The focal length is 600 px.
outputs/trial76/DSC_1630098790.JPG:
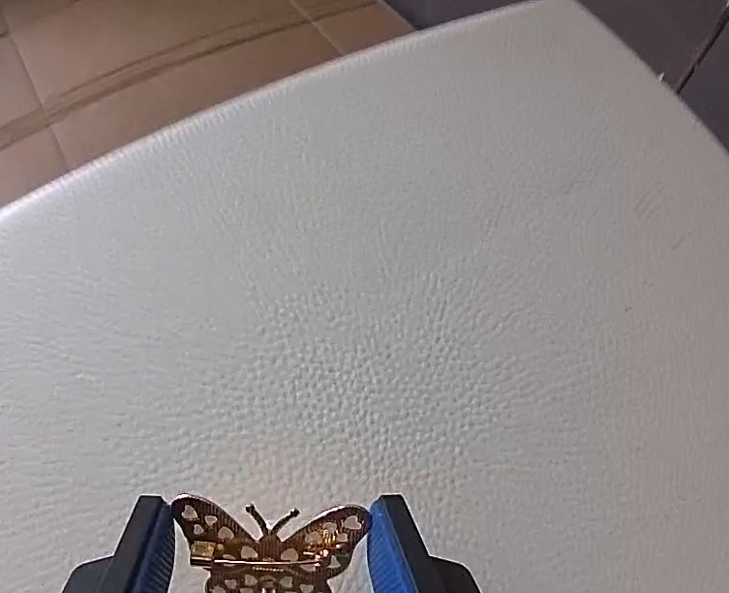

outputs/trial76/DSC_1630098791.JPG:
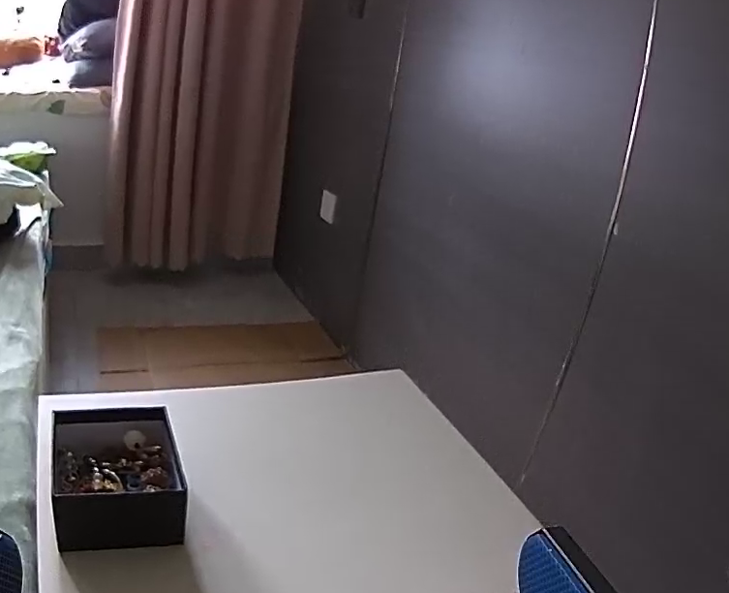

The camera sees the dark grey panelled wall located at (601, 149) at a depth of 87.0cm.
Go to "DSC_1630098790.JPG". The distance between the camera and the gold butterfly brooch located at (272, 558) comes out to 12.5cm.
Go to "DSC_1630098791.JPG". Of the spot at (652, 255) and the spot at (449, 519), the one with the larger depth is the spot at (652, 255).
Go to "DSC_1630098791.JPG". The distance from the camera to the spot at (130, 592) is 36.6cm.
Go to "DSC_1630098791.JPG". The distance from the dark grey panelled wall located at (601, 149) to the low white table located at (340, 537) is 70.9cm.
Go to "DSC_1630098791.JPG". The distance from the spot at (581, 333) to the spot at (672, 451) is 24.6cm.
